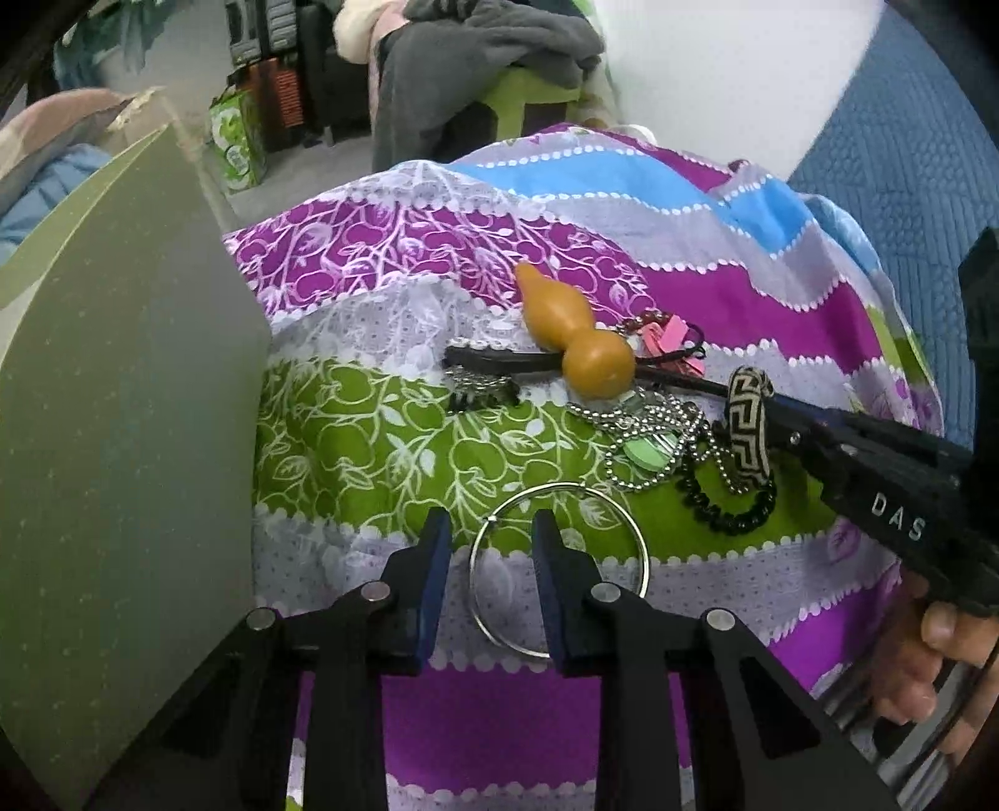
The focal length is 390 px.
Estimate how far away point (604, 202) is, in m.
0.22
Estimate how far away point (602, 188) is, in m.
0.23
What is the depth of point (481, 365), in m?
0.15
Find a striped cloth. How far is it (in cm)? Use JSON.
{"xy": [625, 300], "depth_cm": 18.8}
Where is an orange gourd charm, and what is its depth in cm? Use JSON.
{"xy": [578, 340], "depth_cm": 13.6}
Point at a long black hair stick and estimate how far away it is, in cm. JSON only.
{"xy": [500, 362], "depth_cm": 14.8}
